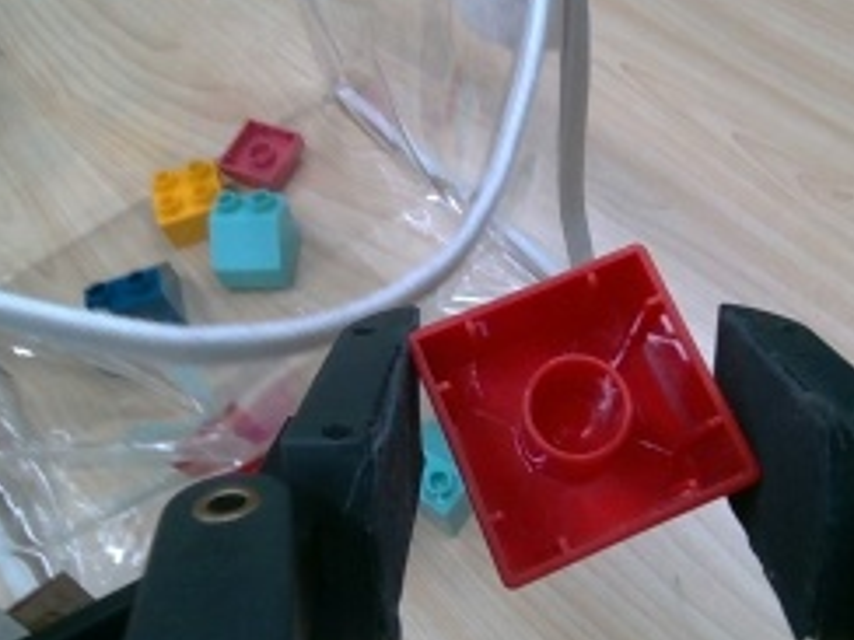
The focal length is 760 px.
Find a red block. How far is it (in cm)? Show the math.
Location: (582, 414)
Edge pixels: (459, 462), (703, 364)
Size in the image = sqrt((703 - 459)**2 + (462 - 364)**2) = 263 px
True size ~ 3.2 cm
Distance from the camera = focal length * true size / size in the image = 760 * 3.2 / 263 = 9.2 cm
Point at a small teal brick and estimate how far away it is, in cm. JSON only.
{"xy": [446, 505], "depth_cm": 27.5}
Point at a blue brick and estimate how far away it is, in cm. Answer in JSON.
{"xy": [141, 295], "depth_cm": 31.7}
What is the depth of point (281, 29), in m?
0.446
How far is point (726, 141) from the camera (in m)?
0.383
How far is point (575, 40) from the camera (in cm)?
20.9
